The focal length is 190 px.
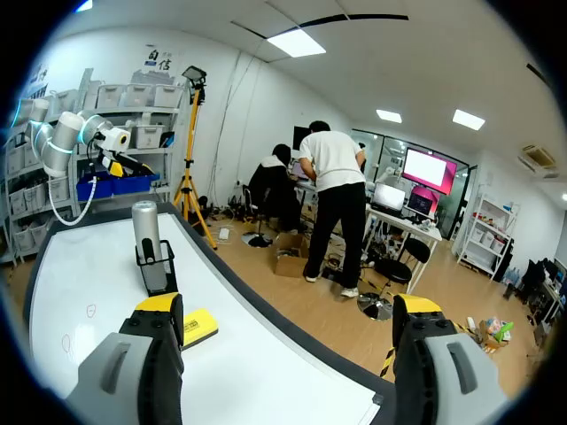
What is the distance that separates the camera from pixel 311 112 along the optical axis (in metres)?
3.751

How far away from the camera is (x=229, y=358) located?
0.748 ft

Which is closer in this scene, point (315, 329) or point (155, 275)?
point (155, 275)

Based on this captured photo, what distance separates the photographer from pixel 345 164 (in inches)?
52.18

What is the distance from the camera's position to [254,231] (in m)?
2.421

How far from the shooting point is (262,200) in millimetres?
1914

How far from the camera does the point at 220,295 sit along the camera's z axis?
360 mm

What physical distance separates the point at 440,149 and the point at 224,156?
550.2 centimetres

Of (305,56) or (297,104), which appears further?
(297,104)

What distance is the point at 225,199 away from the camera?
295.3cm

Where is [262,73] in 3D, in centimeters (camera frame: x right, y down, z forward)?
(-44.5, -249.6, 252.4)

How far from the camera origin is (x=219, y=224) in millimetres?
2369

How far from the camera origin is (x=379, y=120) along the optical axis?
4.237 meters

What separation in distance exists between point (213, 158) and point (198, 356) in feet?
9.065

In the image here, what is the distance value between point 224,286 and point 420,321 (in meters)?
0.407

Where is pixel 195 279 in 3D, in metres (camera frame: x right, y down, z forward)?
(-0.218, 0.147, 0.383)

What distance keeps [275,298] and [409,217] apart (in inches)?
59.03

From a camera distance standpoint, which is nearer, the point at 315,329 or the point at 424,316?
the point at 424,316

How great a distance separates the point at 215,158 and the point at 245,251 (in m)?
1.541

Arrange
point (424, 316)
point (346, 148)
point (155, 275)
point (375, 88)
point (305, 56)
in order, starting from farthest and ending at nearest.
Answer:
point (375, 88), point (305, 56), point (346, 148), point (155, 275), point (424, 316)

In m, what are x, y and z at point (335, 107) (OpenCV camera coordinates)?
(1.280, -2.970, 4.356)

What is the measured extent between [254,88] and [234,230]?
7.669 feet

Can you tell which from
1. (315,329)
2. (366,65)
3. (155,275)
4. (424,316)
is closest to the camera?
(424,316)
